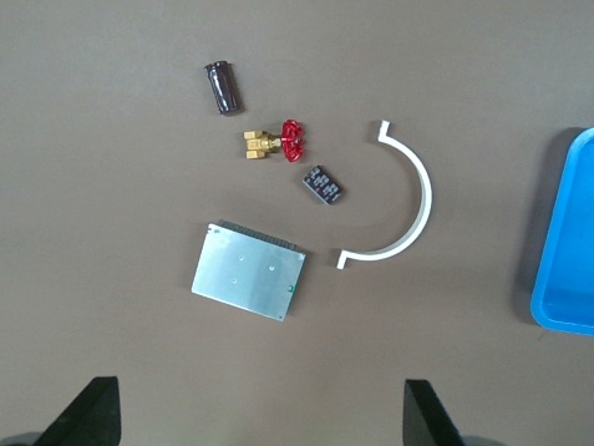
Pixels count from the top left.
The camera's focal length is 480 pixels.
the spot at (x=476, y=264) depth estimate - 0.648 m
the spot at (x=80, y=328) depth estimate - 0.704 m
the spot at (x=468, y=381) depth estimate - 0.683 m
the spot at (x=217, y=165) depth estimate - 0.642 m
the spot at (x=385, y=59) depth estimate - 0.601 m
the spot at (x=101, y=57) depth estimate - 0.622 m
